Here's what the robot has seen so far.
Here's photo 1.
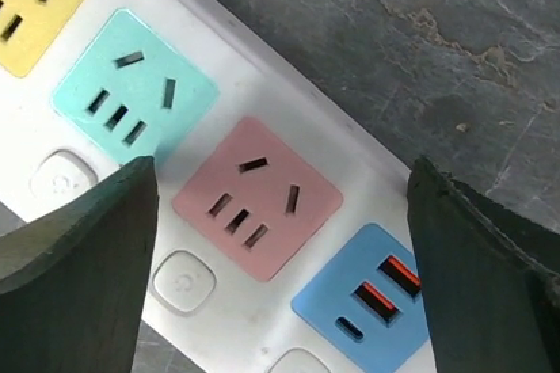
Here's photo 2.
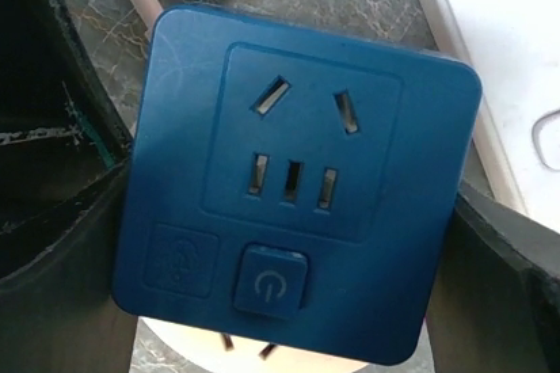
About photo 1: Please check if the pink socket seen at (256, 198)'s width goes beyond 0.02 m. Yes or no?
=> yes
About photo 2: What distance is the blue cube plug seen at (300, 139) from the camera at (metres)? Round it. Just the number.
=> 0.10
